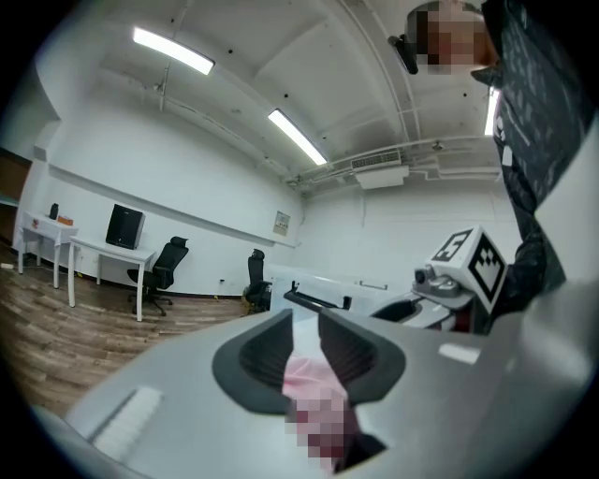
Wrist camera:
- What's the depth of the spot at 343,217 in this frame, in metres?
= 3.19
- what depth is the spot at 388,175 at
In metres, please.
= 2.17
- What's the range from the camera to the spot at 372,238, in metres?
= 2.65
- how far away is the spot at 343,217 from the spot at 247,304
In metres, please.
= 2.69
- How much is the distance from the spot at 244,152 to the spot at 386,273, in metres?
= 3.72
